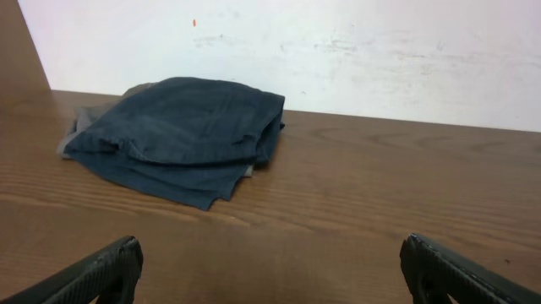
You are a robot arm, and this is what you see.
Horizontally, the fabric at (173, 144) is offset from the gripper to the left.
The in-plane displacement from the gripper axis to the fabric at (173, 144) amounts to 0.137 metres to the left and 0.086 metres down.
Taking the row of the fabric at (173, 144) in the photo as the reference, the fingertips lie below it.
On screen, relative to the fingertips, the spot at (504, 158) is higher.
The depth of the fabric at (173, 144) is 0.381 metres.
